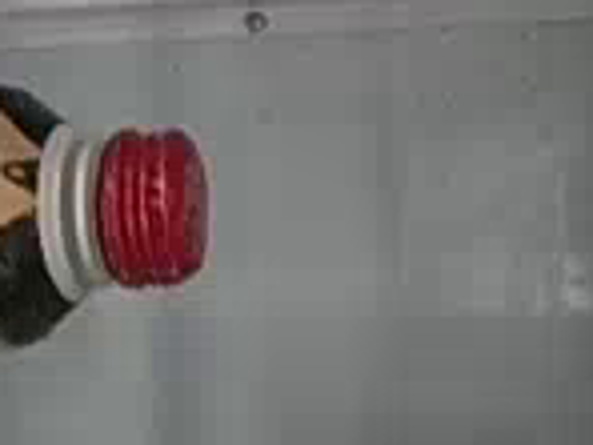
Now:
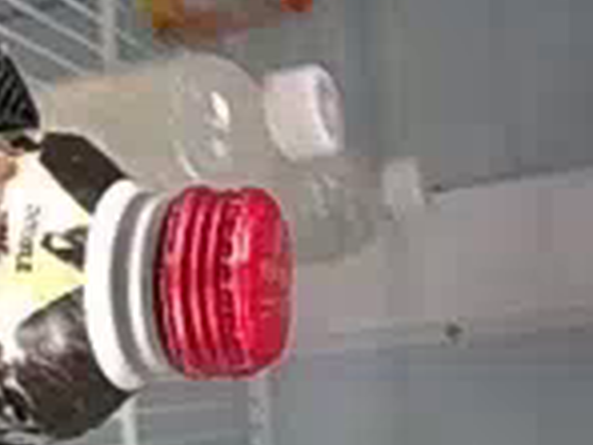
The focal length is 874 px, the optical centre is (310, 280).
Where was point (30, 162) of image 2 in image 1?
moved
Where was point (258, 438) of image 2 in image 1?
out of view
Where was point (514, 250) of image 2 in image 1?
out of view
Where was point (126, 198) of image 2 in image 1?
moved
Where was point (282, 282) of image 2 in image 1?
moved
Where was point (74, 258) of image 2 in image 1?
moved
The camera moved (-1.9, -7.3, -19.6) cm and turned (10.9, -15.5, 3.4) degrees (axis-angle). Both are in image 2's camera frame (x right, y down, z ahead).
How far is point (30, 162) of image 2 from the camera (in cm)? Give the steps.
Same point in image 1: it moved, so can't triangulate
Depth ≈ 17.1 cm
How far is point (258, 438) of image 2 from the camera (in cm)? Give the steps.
Same point in image 1: out of view, so can't triangulate
Depth ≈ 57.9 cm
